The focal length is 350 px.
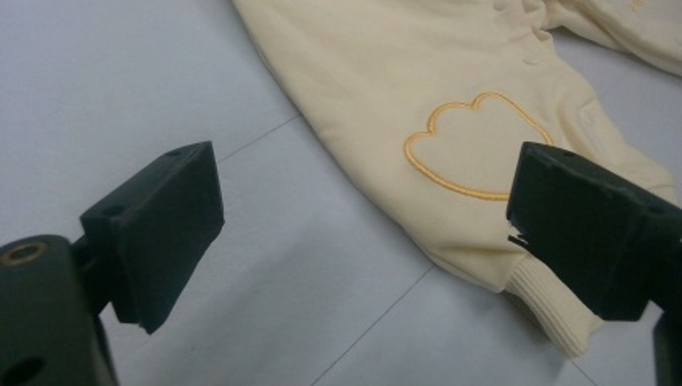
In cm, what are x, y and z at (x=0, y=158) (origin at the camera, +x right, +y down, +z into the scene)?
(-14.0, -1.4, 14.3)

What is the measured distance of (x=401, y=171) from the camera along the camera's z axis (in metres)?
0.145

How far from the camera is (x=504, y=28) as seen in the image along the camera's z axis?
0.195 metres

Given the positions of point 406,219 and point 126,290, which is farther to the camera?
point 406,219

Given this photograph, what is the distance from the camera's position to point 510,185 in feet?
0.453

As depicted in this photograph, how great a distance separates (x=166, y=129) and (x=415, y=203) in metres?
0.116

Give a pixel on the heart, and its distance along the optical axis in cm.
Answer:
(475, 145), 15.1 cm

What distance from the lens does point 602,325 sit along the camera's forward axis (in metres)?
0.136

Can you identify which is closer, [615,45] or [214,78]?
[214,78]

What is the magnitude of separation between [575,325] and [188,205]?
12.7 cm

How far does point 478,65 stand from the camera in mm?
184

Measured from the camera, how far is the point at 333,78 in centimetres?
16.8

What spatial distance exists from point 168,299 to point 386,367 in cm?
8.1

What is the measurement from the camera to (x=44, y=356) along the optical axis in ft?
0.141

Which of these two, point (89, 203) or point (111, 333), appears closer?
point (111, 333)

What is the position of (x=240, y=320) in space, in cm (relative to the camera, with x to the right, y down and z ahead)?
(-3.6, 4.5, 12.3)

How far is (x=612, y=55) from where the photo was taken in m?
0.220

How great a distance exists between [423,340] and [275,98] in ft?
0.419
